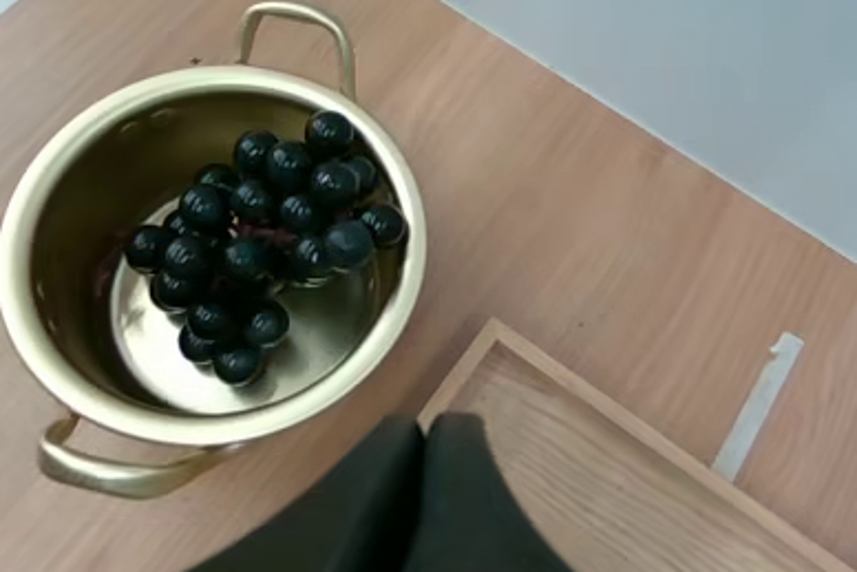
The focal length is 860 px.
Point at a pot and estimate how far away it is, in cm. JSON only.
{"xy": [87, 330], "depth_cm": 36.8}
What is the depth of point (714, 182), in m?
0.473
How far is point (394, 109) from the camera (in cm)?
46.5
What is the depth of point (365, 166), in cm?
36.6
